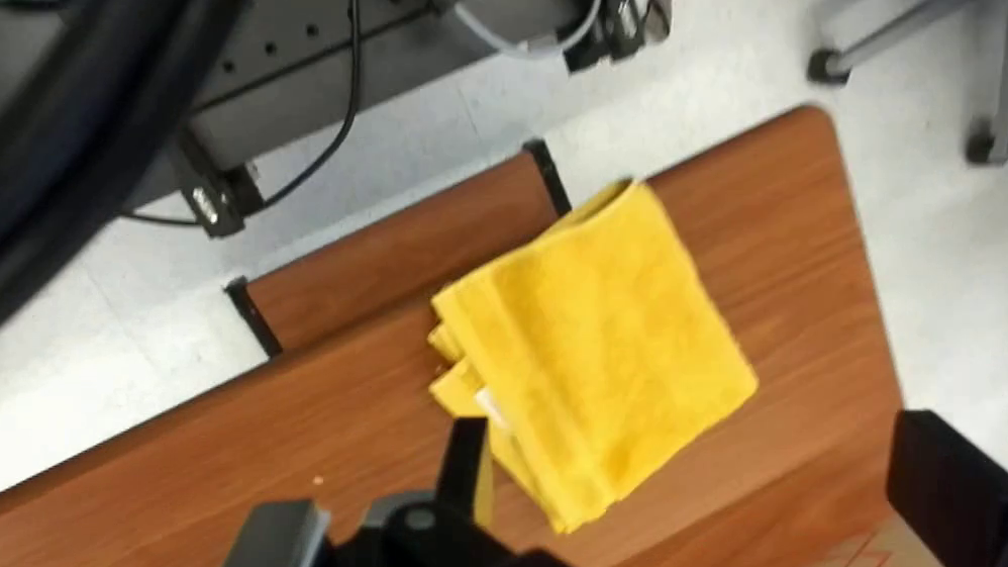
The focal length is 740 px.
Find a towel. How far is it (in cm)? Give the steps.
Position in the image: (586, 342)
Edge pixels: (517, 250), (653, 472)
Size in the image = √((653 − 517)² + (472 − 250)²) = 260 px
Real size ≈ 17.2 cm
Distance from the camera = focal length × real size / size in the image = 740 × 17.2 / 260 = 49.0 cm
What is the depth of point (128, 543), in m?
0.45
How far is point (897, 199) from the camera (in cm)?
132.5
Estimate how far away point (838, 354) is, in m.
0.53
